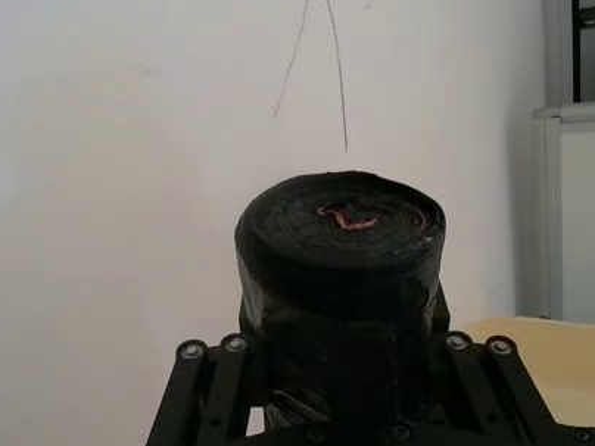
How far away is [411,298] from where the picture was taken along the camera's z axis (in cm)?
14.2

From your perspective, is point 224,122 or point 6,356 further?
point 224,122

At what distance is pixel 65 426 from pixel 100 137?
11.8 centimetres

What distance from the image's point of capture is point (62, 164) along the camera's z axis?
23.3 cm

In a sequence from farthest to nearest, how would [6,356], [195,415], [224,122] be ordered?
[224,122]
[6,356]
[195,415]

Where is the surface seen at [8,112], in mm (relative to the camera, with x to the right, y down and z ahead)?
(-103, -39, 214)

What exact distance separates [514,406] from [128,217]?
184 mm

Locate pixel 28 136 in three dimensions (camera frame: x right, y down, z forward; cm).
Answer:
(-9.9, -3.2, 22.0)

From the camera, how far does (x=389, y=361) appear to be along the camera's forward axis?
5.30 inches

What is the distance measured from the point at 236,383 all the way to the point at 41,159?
129 millimetres

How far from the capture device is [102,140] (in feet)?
0.820

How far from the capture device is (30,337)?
8.61 inches

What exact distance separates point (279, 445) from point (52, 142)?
0.160m

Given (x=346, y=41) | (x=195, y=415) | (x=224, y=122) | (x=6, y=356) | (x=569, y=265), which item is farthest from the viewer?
(x=569, y=265)

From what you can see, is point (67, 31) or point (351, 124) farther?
point (351, 124)

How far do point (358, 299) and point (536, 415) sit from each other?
5.4 cm

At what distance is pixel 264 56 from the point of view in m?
0.351

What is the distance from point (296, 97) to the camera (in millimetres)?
385

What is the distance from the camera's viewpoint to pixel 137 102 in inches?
10.51

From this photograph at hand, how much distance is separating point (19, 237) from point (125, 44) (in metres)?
0.098

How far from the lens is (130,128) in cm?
26.4

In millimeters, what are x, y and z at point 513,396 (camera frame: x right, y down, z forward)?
(55, 45, 144)

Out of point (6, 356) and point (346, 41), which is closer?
point (6, 356)
